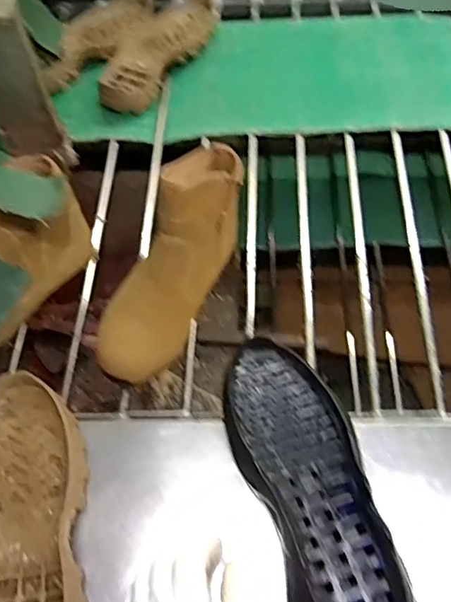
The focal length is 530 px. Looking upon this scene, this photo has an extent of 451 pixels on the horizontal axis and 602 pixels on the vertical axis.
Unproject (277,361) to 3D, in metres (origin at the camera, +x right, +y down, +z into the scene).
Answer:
(0.054, 0.064, 0.546)

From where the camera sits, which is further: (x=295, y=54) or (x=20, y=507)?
(x=295, y=54)

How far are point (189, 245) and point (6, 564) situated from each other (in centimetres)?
35.3

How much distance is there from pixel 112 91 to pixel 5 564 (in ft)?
2.170

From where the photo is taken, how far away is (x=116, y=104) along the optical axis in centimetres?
82.9

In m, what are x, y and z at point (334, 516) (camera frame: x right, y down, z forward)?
(0.098, 0.195, 0.464)

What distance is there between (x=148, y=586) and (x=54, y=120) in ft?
1.888

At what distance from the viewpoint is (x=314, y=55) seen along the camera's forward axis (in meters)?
0.916

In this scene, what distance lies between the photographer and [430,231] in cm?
117.1

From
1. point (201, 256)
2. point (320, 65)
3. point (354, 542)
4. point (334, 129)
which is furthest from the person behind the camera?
point (320, 65)

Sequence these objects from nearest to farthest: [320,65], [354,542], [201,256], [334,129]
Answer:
[354,542] < [201,256] < [334,129] < [320,65]

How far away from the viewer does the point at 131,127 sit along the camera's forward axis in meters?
0.830

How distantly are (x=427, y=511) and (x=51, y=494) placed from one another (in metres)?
0.358

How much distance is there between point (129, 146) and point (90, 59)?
18.6 centimetres

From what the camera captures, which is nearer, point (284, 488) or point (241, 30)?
point (284, 488)

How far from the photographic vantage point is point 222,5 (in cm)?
99.0

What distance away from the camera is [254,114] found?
2.829ft

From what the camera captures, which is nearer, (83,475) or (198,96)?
(83,475)

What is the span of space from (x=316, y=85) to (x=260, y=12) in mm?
211

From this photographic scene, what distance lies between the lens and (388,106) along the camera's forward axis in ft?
2.701

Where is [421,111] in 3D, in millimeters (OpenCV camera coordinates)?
(290, -278, 820)

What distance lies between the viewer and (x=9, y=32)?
2.010 feet

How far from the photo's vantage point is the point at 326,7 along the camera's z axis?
3.239 ft
